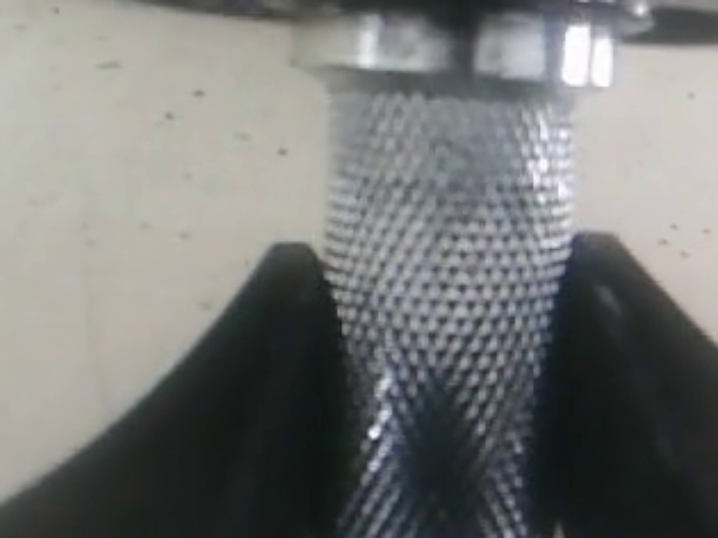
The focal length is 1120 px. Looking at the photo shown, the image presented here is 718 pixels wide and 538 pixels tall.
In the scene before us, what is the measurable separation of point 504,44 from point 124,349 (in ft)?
0.280

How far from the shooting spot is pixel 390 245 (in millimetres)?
103

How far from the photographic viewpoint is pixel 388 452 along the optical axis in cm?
10.6

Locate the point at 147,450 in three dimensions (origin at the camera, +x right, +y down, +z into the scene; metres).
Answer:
(-0.015, 0.013, 0.086)

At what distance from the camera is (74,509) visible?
0.260 ft

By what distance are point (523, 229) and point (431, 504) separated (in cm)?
2.6

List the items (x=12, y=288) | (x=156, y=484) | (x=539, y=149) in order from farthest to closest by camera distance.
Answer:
(x=12, y=288) > (x=539, y=149) > (x=156, y=484)

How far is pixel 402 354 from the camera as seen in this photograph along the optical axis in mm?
104

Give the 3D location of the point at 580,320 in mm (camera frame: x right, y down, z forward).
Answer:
(21, 5, 105)

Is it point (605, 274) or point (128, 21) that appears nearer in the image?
point (605, 274)

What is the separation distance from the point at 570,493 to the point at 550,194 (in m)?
0.029

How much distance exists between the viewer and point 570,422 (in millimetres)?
108

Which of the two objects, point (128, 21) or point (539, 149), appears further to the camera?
point (128, 21)

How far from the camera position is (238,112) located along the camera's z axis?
164mm

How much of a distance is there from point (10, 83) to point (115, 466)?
86 mm

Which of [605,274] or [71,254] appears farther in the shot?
[71,254]

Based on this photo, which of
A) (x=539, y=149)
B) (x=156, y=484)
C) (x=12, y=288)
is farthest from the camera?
(x=12, y=288)

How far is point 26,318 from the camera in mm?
158

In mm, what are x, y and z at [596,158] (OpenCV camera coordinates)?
(38, -17, 177)

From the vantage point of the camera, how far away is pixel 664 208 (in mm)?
180

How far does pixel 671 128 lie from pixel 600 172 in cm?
1.4

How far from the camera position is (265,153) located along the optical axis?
0.541ft
